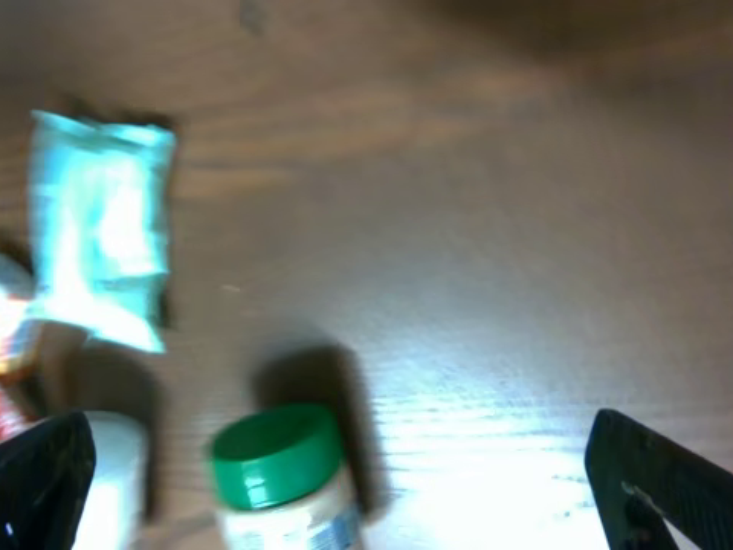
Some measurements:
Q1. How far away from the viewer does pixel (162, 207) sit?
A) 173 mm
B) 443 mm
C) 277 mm
A1. C)

Q2. How far away from the viewer does pixel (278, 520) sit?
A) 216 mm
B) 454 mm
A2. A)

Q3. How far away from the viewer does pixel (136, 459) sit?
A) 753 mm
B) 282 mm
C) 461 mm
D) 173 mm
A3. B)

